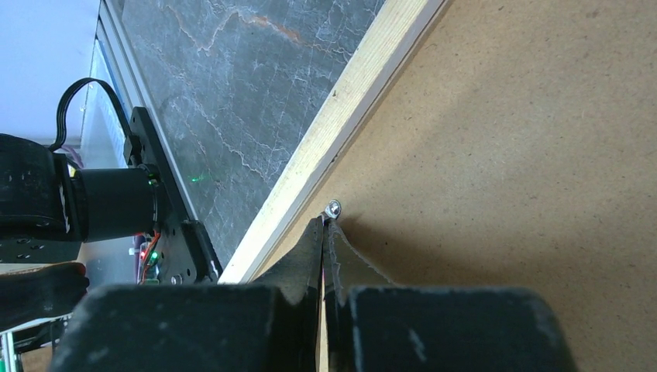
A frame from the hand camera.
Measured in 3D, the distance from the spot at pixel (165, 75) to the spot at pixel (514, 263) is 13 inches.
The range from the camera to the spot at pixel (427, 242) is 5 inches.
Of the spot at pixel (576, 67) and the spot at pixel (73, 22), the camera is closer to the spot at pixel (576, 67).
